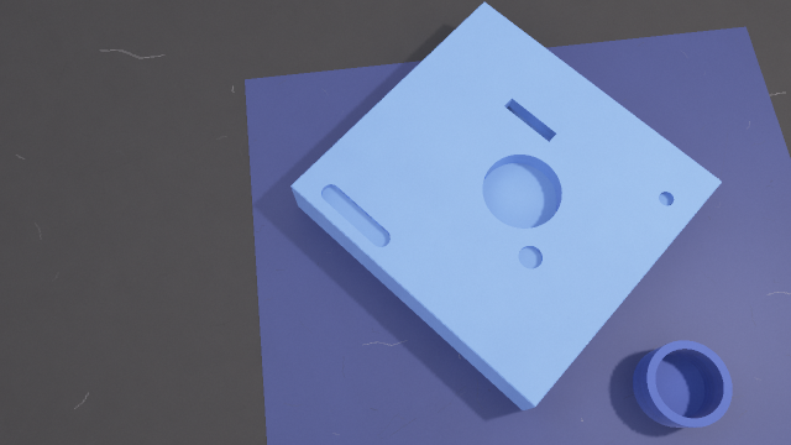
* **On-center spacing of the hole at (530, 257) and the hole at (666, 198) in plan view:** 0.07m
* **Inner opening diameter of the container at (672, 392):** 0.03m
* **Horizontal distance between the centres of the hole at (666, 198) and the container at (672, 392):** 0.08m
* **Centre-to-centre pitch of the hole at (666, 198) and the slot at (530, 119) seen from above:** 0.07m
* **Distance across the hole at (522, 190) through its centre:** 0.04m
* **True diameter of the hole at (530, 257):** 0.01m
